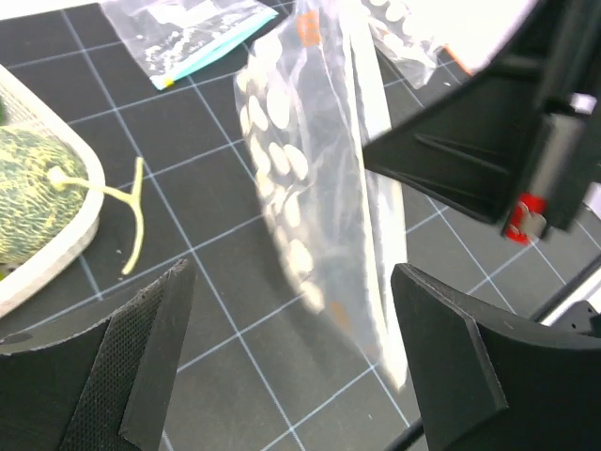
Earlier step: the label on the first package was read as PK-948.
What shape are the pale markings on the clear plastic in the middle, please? Oval
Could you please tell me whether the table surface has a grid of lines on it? Yes, it does.
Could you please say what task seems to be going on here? Handling clear plastic bags
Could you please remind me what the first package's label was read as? PK-948
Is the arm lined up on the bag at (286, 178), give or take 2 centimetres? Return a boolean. False
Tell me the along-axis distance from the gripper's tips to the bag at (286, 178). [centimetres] ~11.7 centimetres.
